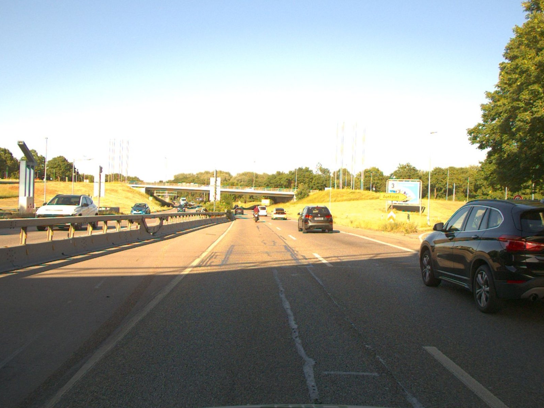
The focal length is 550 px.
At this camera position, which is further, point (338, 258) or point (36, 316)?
point (338, 258)

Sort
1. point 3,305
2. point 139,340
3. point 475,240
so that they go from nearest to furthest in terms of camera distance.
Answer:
point 139,340, point 3,305, point 475,240

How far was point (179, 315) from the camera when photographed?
25.2 feet

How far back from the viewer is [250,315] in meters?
7.67

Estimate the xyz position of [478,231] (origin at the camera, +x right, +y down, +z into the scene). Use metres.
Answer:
(3.37, 0.43, 8.95)

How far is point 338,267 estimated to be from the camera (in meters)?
13.8

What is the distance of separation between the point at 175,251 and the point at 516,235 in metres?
11.9

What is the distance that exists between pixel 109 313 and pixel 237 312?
1.76m

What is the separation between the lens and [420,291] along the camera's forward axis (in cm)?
991

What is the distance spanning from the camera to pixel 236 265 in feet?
46.3

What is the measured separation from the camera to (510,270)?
24.6 ft

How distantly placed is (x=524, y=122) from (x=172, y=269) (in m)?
16.9

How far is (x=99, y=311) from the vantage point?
7.71 metres

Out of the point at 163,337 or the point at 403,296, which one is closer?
the point at 163,337

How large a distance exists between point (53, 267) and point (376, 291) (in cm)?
674

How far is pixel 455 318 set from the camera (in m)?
7.57

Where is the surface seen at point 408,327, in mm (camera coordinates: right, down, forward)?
(1732, 1498, 6989)

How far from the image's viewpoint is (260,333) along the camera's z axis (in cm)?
663

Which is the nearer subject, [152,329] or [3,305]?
[152,329]

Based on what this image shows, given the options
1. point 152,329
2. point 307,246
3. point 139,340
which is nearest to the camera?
point 139,340

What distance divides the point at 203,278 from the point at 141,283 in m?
1.53

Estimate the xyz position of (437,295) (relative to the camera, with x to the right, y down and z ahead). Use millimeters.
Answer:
(2828, 1503, 9402)

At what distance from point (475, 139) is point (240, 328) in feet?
140
